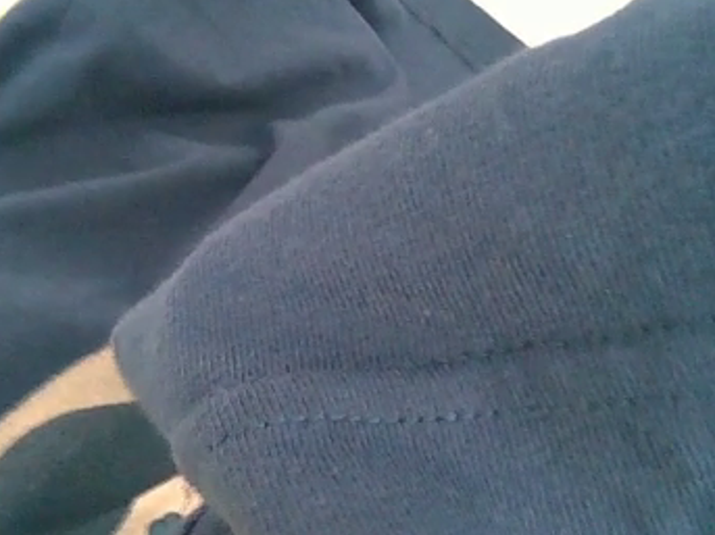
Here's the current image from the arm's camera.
Compare the depth of pixel (42, 38) and pixel (638, 302); which is closer to the camera?
=> pixel (638, 302)
Compare the depth of the t-shirt at (578, 246) and pixel (157, 88); which is closer to the camera?
=> t-shirt at (578, 246)
Compare the depth of pixel (447, 454) and pixel (492, 53); which is closer to the camera?
=> pixel (447, 454)
Depth reading at pixel (543, 533)? Measure in m. Digits only.
=> 0.08
